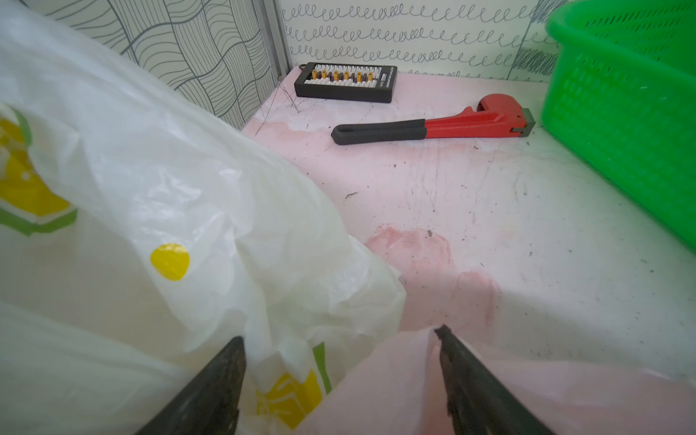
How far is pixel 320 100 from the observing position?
35.5 cm

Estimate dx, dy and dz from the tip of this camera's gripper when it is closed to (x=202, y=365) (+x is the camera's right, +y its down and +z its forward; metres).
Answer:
(-0.069, 0.020, 0.025)

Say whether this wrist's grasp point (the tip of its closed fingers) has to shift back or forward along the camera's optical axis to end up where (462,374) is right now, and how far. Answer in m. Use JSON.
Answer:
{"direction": "back", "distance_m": 0.017}

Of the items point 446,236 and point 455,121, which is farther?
point 455,121

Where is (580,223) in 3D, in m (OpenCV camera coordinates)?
(0.202, 0.009, 0.208)

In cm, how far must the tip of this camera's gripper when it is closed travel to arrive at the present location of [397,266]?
11.2

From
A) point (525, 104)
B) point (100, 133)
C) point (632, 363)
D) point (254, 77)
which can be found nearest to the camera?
point (100, 133)

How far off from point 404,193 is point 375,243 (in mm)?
63

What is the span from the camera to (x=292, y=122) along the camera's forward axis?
32.9cm

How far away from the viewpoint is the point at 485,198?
23.2 cm

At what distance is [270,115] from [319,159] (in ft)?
0.39

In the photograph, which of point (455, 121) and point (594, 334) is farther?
point (455, 121)

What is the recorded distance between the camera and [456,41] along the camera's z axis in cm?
36.8

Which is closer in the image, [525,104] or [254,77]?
[525,104]

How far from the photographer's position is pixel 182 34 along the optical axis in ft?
0.95

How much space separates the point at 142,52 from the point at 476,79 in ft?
1.37

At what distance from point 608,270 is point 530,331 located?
83 mm

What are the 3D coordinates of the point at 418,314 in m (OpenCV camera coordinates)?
(0.054, 0.069, 0.174)

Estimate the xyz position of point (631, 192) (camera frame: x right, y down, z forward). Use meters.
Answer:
(0.250, -0.015, 0.211)

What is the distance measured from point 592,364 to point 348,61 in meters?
0.47

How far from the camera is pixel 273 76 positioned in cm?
47.2

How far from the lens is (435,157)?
27.0 cm

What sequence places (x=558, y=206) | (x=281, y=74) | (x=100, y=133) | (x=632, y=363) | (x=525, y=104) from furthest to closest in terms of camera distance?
(x=281, y=74)
(x=525, y=104)
(x=558, y=206)
(x=632, y=363)
(x=100, y=133)

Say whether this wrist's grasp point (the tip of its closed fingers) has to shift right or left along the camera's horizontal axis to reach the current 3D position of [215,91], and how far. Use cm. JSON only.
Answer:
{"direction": "left", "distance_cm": 18.2}

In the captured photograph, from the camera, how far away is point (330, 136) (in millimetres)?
306

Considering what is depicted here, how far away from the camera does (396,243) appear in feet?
0.69

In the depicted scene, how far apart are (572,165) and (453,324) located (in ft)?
0.69
